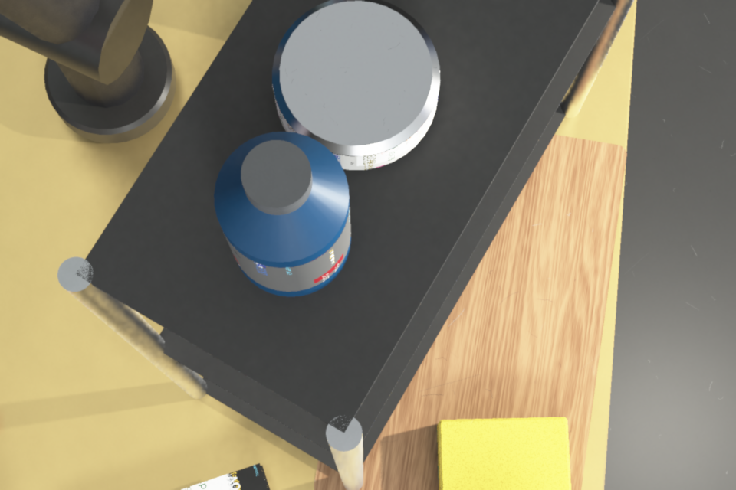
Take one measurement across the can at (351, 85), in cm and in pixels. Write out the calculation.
True size: about 8.4 cm
Edges: (272, 85), (438, 85)
Apparent size = 438 - 272 = 166 px
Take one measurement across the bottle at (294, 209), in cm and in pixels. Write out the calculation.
True size: about 6.0 cm
Edges: (226, 239), (348, 187)
Apparent size = sqrt((348 - 226)^2 + (239 - 187)^2) = 133 px
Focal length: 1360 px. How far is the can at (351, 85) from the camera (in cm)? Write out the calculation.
Distance = focal length * true size / apparent size = 1360 * 8.4 / 166 = 68.8 cm
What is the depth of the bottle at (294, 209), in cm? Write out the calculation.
Distance = focal length * true size / apparent size = 1360 * 6.0 / 133 = 61.4 cm
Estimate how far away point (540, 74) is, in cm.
72.1
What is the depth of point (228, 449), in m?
1.20
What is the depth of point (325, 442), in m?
0.94
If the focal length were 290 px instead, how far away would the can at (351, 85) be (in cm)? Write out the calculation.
Distance = focal length * true size / apparent size = 290 * 8.4 / 166 = 14.7 cm
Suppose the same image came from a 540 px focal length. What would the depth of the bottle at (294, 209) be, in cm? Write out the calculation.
Distance = focal length * true size / apparent size = 540 * 6.0 / 133 = 24.4 cm
